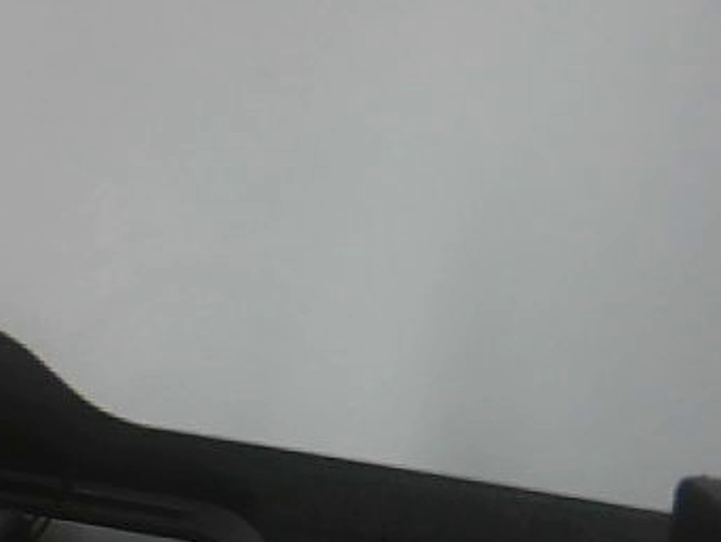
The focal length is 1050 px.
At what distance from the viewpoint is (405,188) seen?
32.1 cm

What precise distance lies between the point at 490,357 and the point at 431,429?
0.028 meters

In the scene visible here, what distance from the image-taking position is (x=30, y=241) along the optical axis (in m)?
0.322

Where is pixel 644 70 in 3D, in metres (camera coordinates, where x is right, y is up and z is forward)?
(0.085, 0.060, 0.322)

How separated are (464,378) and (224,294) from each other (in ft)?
0.254

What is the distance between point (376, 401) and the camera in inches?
12.52

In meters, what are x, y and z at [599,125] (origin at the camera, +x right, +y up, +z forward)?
(0.072, 0.044, 0.321)

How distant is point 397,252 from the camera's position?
0.320 metres

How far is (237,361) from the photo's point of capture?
0.319m

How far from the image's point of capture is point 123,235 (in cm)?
32.1

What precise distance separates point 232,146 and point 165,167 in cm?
2.2

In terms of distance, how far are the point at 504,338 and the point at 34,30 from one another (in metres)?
0.172

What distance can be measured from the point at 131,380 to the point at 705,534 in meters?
0.237

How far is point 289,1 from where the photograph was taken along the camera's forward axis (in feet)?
1.063

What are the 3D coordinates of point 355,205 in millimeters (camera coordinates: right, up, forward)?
(-2, 20, 321)

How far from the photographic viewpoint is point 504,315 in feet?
1.046

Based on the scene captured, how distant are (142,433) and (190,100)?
104 mm

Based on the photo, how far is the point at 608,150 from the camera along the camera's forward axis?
1.053 ft
